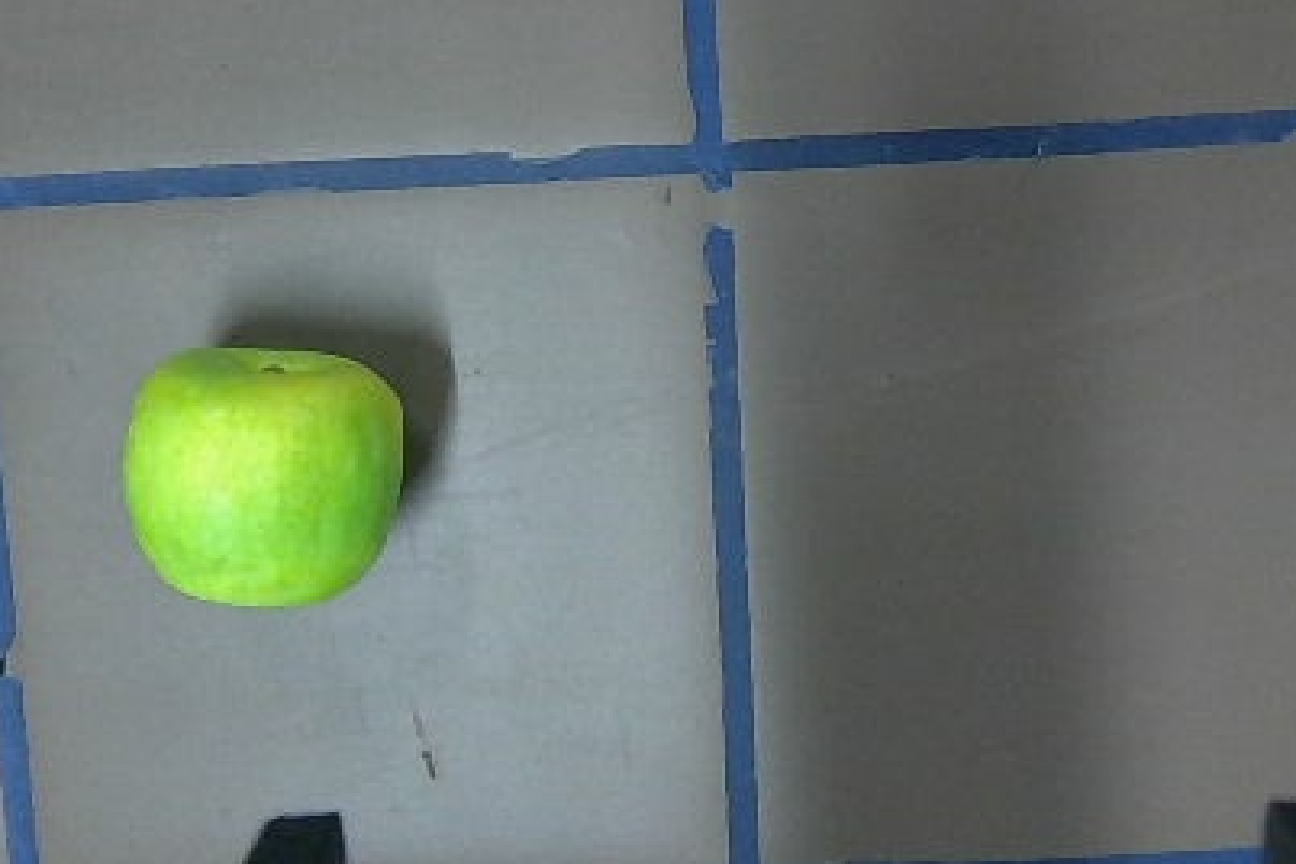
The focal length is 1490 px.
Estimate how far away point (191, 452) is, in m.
0.406
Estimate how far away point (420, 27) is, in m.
0.464
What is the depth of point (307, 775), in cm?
49.5
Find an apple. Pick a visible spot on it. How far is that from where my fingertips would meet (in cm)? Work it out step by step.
Where the fingertips would meet: pixel (795, 838), depth ≈ 16.0 cm
Apple: pixel (265, 456), depth ≈ 40.6 cm
Ahead = object depth − fingertip depth = 40.6 − 16.0 = 24.6 cm
Right of the fingertips ≈ -12.5 cm
Down from the fingertips ≈ -1.6 cm
Distance = √(ahead² + right² + down²) = √(24.6² + (-12.5)² + (-1.6)²) = 27.6 cm
